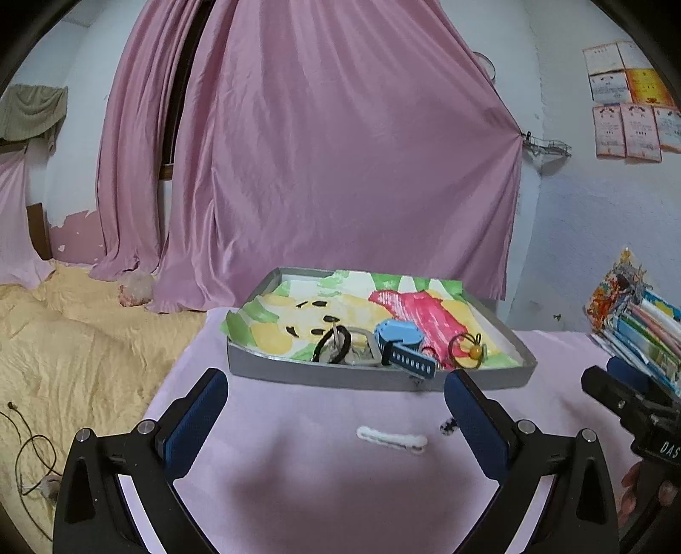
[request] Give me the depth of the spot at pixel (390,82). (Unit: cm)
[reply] 81.5
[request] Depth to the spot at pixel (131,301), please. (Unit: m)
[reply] 0.871
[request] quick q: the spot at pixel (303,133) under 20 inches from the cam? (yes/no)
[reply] No.
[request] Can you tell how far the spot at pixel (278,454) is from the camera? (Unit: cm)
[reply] 16.3
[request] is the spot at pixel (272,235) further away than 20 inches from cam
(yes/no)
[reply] Yes.
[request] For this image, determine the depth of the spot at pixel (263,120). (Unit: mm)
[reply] 824
